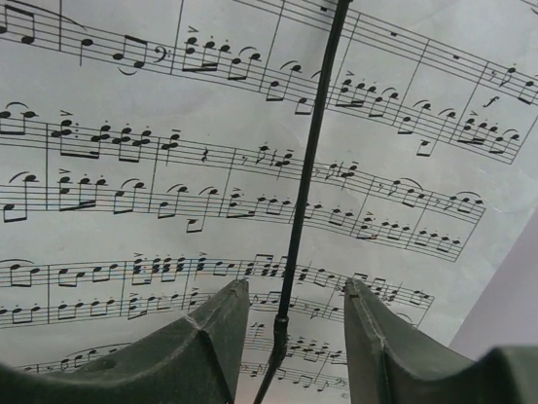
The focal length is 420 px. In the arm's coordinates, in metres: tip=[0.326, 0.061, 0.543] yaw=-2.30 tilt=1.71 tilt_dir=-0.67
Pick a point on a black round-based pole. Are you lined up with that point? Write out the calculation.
Black round-based pole: pixel (281, 320)
Spot straight below the gripper: (273, 319)
Error right in the image ≈ 0.004 m
Error up in the image ≈ 0.001 m
Image right, in the arm's axes = (cos(yaw), sin(yaw)) = (cos(-2.30), sin(-2.30)) = (-0.666, -0.746)
Image up, in the arm's axes = (-sin(yaw), cos(yaw)) = (0.746, -0.666)
Move = error right × image right + error up × image up = 0.004 × (-0.666, -0.746) + 0.001 × (0.746, -0.666) = (-0.002, -0.004) m
New position = tip + move = (0.326, 0.061) + (-0.002, -0.004) = (0.324, 0.057) m
Distance to move = √((-0.002)² + (-0.004)²) = 0.004 m
Lined up (within 0.02 m)? 0.004 < 0.02, so yes
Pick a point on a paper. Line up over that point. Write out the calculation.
Paper: pixel (106, 116)
Spot straight below the gripper: (273, 319)
Error right in the image ≈ -0.068 m
Error up in the image ≈ 0.000 m
Image right, in the arm's axes = (cos(yaw), sin(yaw)) = (cos(-2.30), sin(-2.30)) = (-0.666, -0.746)
Image up, in the arm's axes = (-sin(yaw), cos(yaw)) = (0.746, -0.666)
Move = error right × image right + error up × image up = -0.068 × (-0.666, -0.746) + 0.000 × (0.746, -0.666) = (0.045, 0.051) m
New position = tip + move = (0.326, 0.061) + (0.045, 0.051) = (0.371, 0.112) m
Distance to move = √(0.045² + 0.051²) = 0.068 m
Lined up to begin with (within 0.02 m)? 0.068 ≥ 0.02, so no
